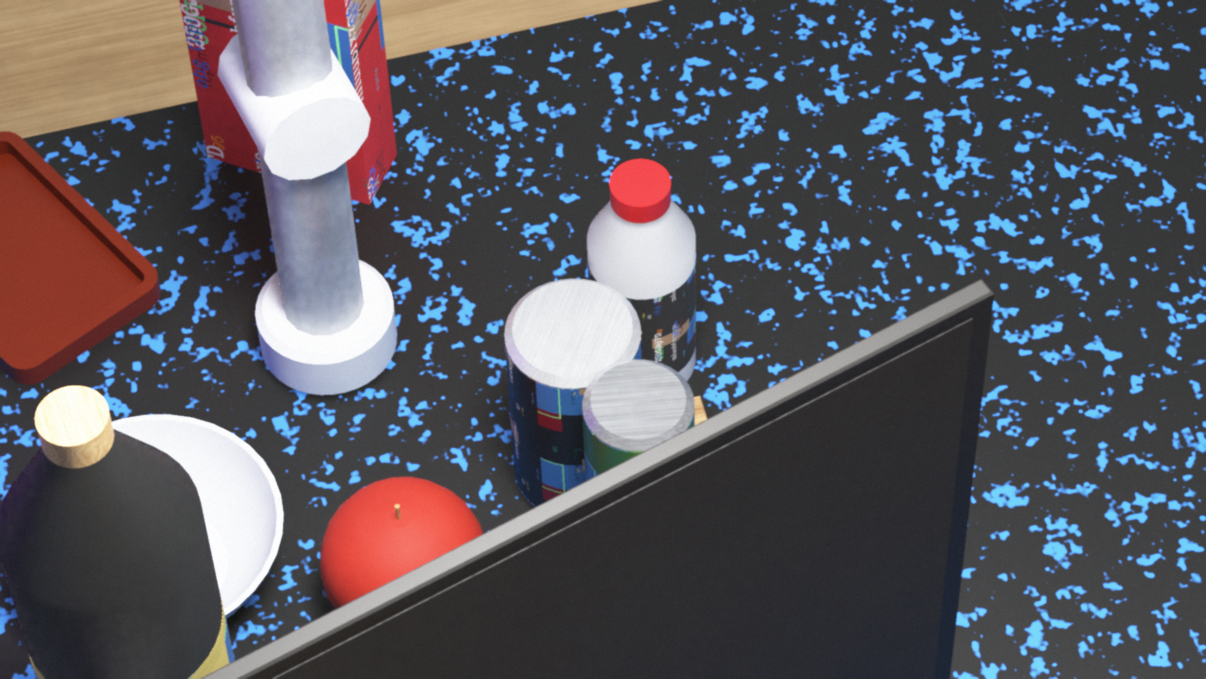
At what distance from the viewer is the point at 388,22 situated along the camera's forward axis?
2.829 meters

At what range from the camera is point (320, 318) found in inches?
68.76

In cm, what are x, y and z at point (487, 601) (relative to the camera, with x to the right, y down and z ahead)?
(-4.0, 9.1, 118.8)

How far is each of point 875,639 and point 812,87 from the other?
1.908 ft

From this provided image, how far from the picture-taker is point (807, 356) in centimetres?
178.7

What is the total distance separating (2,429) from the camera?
177.1cm

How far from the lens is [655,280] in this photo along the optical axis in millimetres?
1692

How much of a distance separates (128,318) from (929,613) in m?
0.582

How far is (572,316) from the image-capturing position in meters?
1.653

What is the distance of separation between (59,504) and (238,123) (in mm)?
468

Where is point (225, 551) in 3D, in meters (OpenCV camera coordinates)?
(-0.189, 0.106, 1.718)

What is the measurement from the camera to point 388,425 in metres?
1.767

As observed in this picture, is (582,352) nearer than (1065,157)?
Yes

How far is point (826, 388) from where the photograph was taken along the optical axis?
1211 mm

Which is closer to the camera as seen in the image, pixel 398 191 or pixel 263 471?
pixel 263 471

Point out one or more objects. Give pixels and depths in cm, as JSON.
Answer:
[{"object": "can", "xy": [559, 375], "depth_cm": 163.3}]

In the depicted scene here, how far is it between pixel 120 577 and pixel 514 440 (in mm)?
325

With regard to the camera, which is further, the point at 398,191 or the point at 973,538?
the point at 398,191
